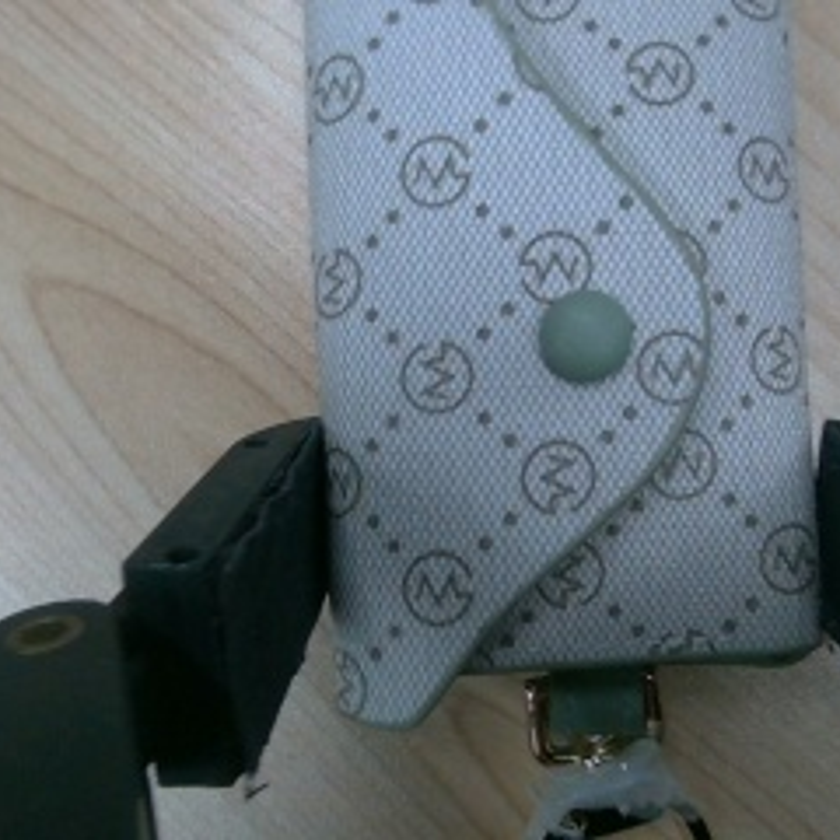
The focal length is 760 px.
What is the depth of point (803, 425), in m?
0.083
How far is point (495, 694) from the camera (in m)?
0.112
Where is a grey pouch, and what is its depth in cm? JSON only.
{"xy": [561, 334], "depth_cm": 7.7}
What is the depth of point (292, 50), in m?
0.115
